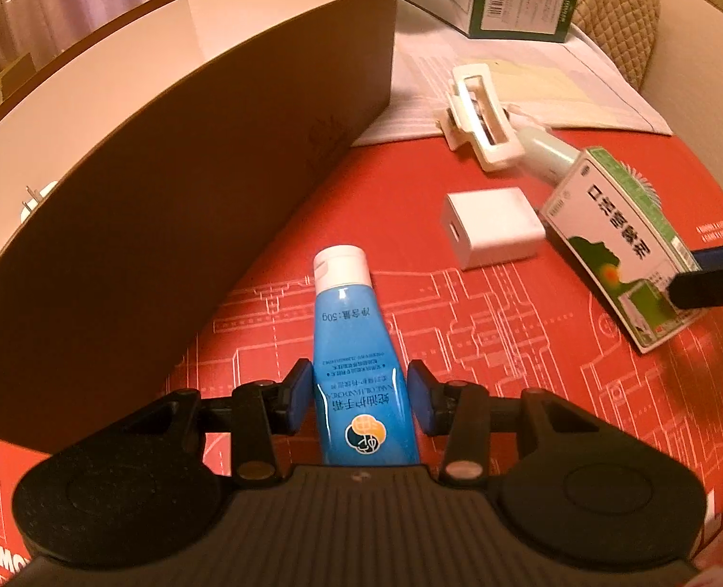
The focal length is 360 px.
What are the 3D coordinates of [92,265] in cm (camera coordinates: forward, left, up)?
(9.8, 9.4, 0.9)

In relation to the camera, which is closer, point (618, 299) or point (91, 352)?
point (91, 352)

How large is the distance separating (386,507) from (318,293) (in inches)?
4.91

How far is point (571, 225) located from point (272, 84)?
0.586 ft

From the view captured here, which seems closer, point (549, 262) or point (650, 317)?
point (650, 317)

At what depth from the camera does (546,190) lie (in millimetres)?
233

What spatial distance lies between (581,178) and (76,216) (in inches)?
9.01

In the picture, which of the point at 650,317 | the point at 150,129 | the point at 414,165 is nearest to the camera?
the point at 150,129

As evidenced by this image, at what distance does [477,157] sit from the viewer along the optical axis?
0.234 m

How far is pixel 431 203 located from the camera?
22.5 centimetres

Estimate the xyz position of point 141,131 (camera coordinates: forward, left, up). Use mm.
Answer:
(93, 74, 53)

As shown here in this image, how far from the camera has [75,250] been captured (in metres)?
0.088

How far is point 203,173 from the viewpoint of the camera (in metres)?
0.131

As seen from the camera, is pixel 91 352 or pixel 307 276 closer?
pixel 91 352

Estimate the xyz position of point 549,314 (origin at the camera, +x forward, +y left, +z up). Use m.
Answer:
(0.184, -0.107, -0.012)

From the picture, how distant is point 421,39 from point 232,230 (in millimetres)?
366

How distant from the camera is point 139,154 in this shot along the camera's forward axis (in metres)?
0.097

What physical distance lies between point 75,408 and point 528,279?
243mm

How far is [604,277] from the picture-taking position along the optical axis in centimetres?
16.9

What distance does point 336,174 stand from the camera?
23.8cm

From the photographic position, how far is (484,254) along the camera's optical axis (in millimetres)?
186

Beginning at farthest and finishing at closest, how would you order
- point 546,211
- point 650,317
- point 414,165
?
point 414,165 > point 546,211 > point 650,317

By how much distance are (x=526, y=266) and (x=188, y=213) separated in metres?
0.186
